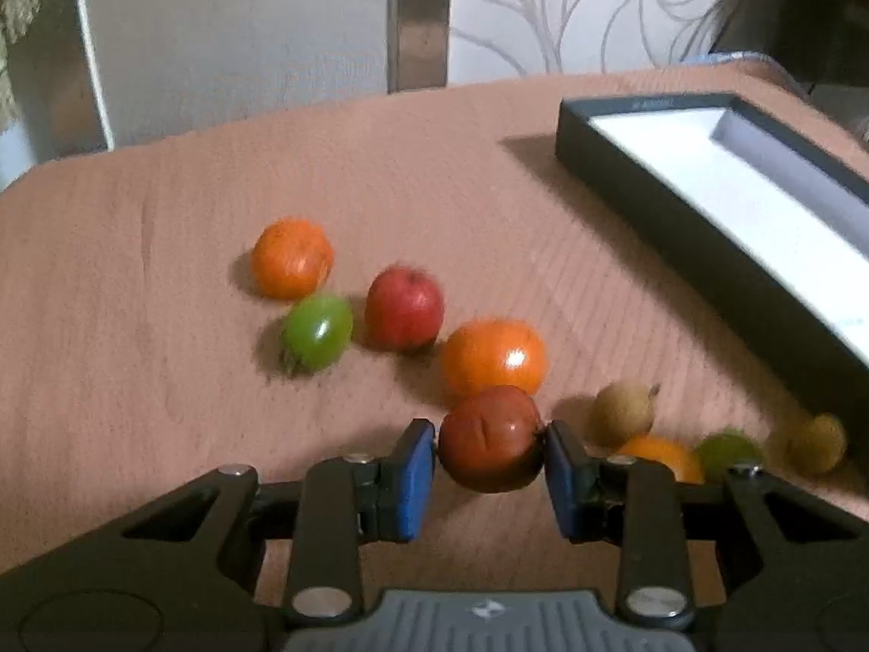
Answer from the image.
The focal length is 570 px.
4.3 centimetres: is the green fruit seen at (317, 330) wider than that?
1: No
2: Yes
1
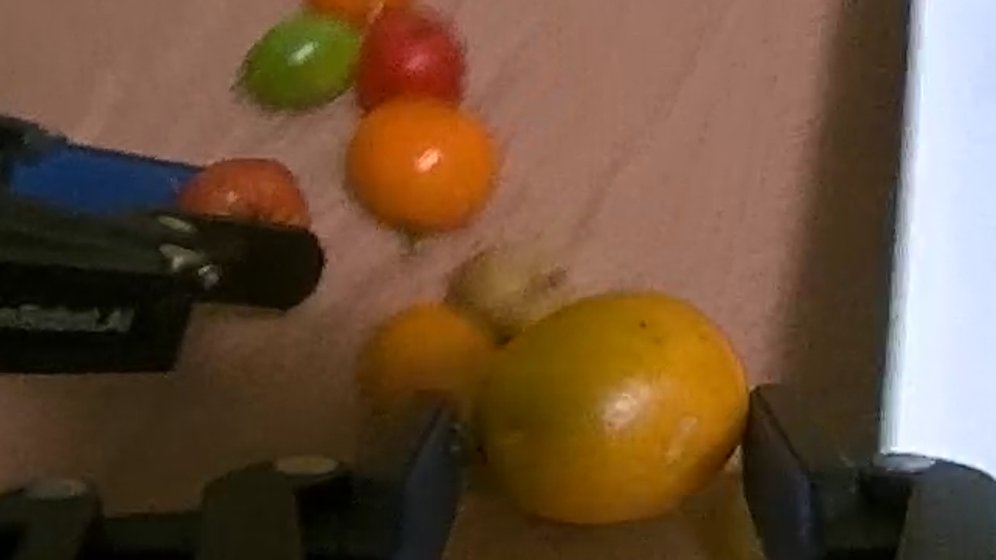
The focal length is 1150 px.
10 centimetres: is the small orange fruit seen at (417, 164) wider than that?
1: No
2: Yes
1
